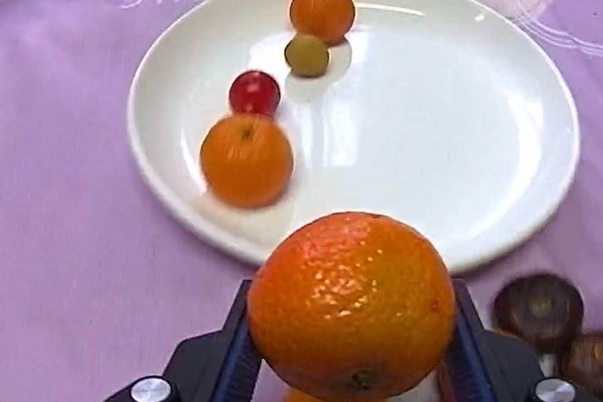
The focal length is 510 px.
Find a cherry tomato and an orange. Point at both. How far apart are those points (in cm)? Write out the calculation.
Cherry tomato: pixel (254, 92), depth ≈ 27.4 cm
Orange: pixel (349, 304), depth ≈ 8.9 cm
Difference in the image plane ≈ 8.4 cm
Depth difference = 27.4 − 8.9 = 18.5 cm
Straight-line distance = √(difference in the image plane² + depth difference²) = √(8.4² + 18.5²) = 20.3 cm
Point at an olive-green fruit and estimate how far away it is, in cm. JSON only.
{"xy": [306, 54], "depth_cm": 31.3}
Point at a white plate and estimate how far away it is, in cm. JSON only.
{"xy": [442, 138], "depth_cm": 29.5}
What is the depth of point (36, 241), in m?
0.231
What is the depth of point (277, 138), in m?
0.242
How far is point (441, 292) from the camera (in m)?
0.097
